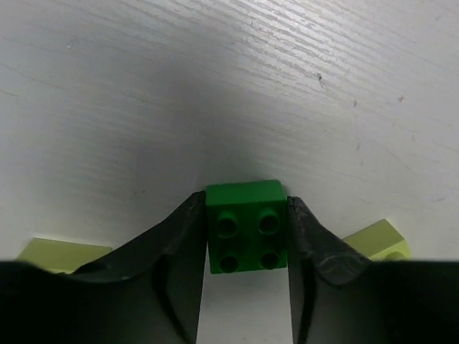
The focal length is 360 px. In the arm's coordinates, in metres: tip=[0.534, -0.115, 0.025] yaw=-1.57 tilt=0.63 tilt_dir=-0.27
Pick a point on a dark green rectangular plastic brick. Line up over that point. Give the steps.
Dark green rectangular plastic brick: at (244, 212)
Where the gripper would land: (248, 203)
Error right in the picture ~ -0.003 m
Error up in the picture ~ 0.002 m
Picture right, in the arm's axes = (cos(yaw), sin(yaw)) = (cos(-1.57), sin(-1.57)) = (0.001, -1.000)
Picture up, in the arm's axes = (-sin(yaw), cos(yaw)) = (1.000, 0.001)
Move = error right * picture right + error up * picture up = -0.003 * (0.001, -1.000) + 0.002 * (1.000, 0.001) = (0.002, 0.003) m
Goal = tip + move = (0.534, -0.115) + (0.002, 0.003) = (0.536, -0.112) m
Distance to move = sqrt(0.002**2 + 0.003**2) = 0.004 m
Lined up to begin with (within 0.02 m)? 0.004 < 0.02, so yes
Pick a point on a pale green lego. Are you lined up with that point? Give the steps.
Pale green lego: at (379, 242)
Where the gripper would land: (248, 203)
Error right in the picture ~ 0.057 m
Error up in the picture ~ -0.019 m
Picture right, in the arm's axes = (cos(yaw), sin(yaw)) = (cos(-1.57), sin(-1.57)) = (0.001, -1.000)
Picture up, in the arm's axes = (-sin(yaw), cos(yaw)) = (1.000, 0.001)
Move = error right * picture right + error up * picture up = 0.057 * (0.001, -1.000) + (-0.019) * (1.000, 0.001) = (-0.019, -0.057) m
Goal = tip + move = (0.534, -0.115) + (-0.019, -0.057) = (0.515, -0.172) m
Distance to move = sqrt((-0.019)**2 + (-0.057)**2) = 0.060 m
Lined up (within 0.02 m)? 0.060 >= 0.02, so no
